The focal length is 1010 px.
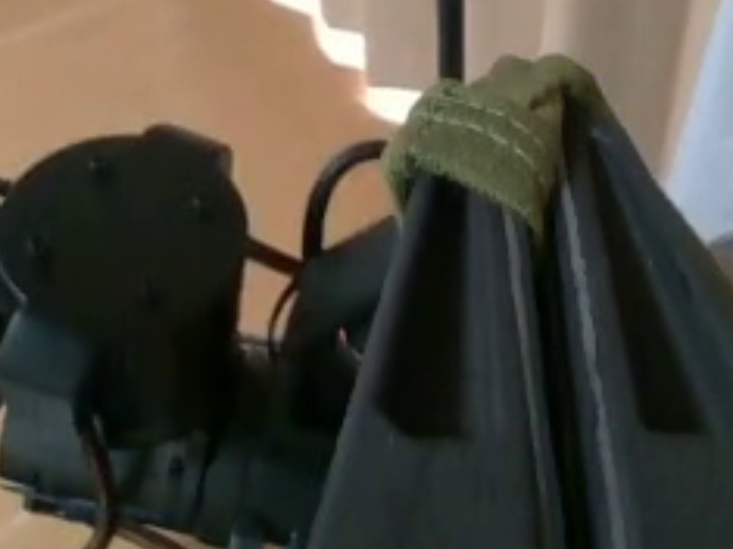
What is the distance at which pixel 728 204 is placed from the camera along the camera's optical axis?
0.710 meters

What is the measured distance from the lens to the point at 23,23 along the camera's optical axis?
1675mm

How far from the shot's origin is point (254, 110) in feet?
4.781

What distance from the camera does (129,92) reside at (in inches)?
60.10

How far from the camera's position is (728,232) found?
72.4 cm

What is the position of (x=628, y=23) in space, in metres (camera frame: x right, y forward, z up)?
(0.237, 0.881, 0.227)

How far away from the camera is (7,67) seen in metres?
1.601

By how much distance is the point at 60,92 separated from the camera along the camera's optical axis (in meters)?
1.548

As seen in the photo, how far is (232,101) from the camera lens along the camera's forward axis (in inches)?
58.24

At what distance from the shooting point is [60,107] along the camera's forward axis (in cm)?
151.9
